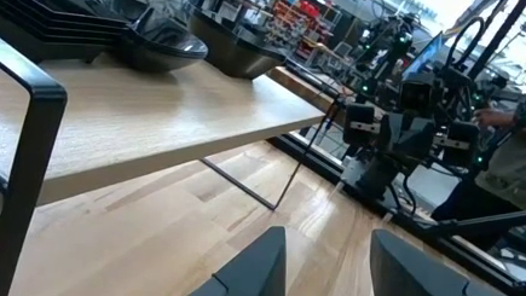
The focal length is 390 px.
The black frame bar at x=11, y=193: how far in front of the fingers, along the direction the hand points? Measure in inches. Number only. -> 0.7
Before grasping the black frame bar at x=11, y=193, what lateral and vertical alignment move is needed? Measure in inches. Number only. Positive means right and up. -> (-4.0, 0.4)
